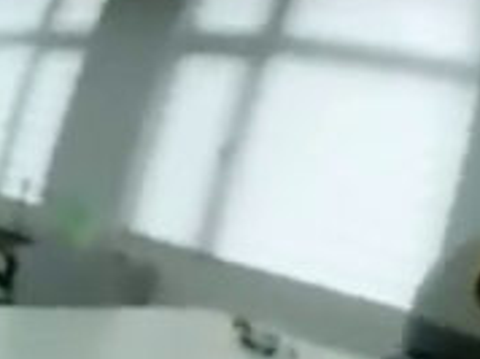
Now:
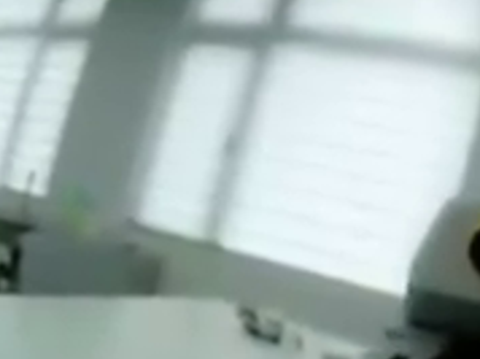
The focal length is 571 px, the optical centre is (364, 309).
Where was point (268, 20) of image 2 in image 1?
[262, 30]
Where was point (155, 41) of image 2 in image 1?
[150, 50]
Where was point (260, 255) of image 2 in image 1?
[253, 265]
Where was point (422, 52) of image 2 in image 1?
[415, 64]
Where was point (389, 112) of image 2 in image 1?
[383, 123]
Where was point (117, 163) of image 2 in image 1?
[111, 172]
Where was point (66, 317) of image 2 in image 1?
[61, 328]
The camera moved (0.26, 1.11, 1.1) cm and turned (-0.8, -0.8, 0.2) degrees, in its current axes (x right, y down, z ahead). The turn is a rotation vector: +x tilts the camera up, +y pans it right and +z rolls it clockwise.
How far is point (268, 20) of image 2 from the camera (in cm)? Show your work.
Match in image 1: (262, 30)
Lens distortion: too large to triangulate
Depth by eye ≈ 253.4 cm
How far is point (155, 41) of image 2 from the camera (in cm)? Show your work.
Match in image 1: (150, 50)
Lens distortion: too large to triangulate
Depth by eye ≈ 266.7 cm
